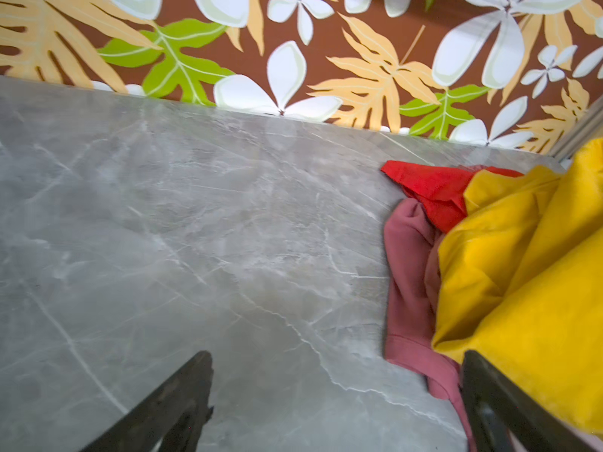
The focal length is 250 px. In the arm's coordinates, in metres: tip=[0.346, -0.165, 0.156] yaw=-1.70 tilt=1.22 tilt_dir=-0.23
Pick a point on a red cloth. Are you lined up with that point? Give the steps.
Red cloth: pixel (436, 185)
Going straight down, the gripper lands at: (288, 425)
Gap right in the image: about 0.172 m
Gap up in the image: about 0.249 m
Image right, in the arm's axes = (cos(yaw), sin(yaw)) = (cos(-1.70), sin(-1.70)) = (-0.129, -0.992)
Image up, in the arm's axes = (-sin(yaw), cos(yaw)) = (0.992, -0.129)
Move = gap right * image right + gap up * image up = 0.172 * (-0.129, -0.992) + 0.249 * (0.992, -0.129) = (0.225, -0.203) m
Goal = tip + move = (0.346, -0.165) + (0.225, -0.203) = (0.571, -0.368) m
Length of the move = sqrt(0.225^2 + (-0.203)^2) = 0.303 m
Lined up (within 0.02 m)? 0.303 >= 0.02, so no
